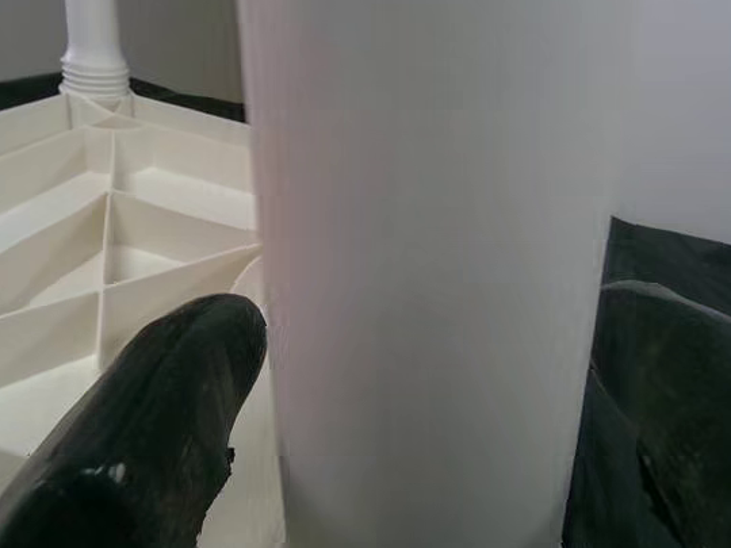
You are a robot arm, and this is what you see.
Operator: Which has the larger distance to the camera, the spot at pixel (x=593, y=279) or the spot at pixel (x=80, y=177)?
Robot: the spot at pixel (x=80, y=177)
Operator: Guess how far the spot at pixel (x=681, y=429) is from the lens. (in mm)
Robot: 69 millimetres
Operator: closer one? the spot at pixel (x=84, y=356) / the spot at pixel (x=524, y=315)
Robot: the spot at pixel (x=524, y=315)
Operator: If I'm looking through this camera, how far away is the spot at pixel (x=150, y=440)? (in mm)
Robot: 64 millimetres
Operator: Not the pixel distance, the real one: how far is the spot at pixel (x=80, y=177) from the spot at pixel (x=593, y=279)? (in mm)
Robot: 432 millimetres
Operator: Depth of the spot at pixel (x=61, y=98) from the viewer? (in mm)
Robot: 431 millimetres
